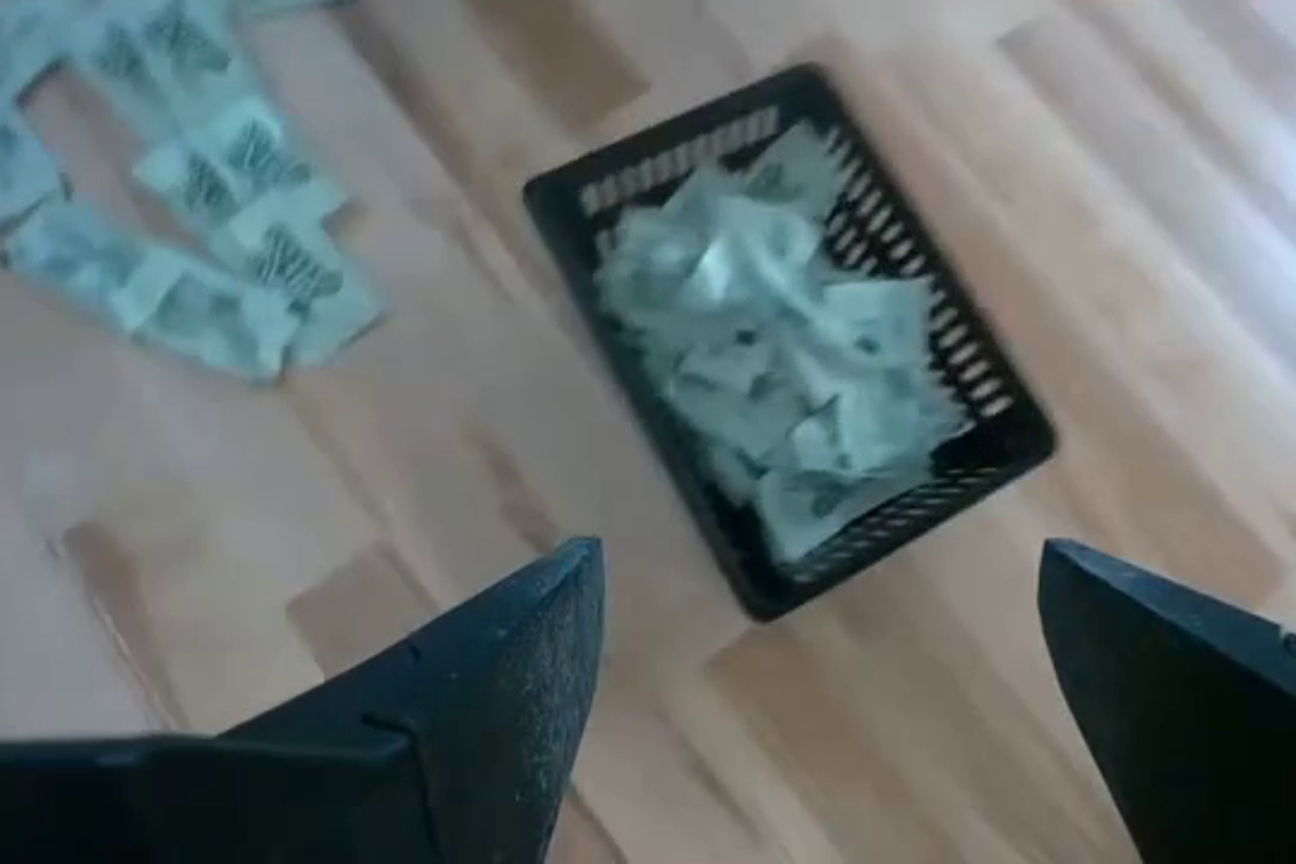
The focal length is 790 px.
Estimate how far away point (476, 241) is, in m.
0.297
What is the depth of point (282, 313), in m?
0.279
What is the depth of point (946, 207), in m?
0.320
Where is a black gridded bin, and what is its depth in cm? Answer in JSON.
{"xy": [632, 176], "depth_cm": 25.3}
